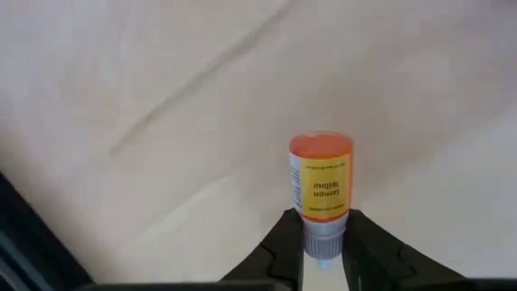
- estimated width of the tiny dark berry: not in frame
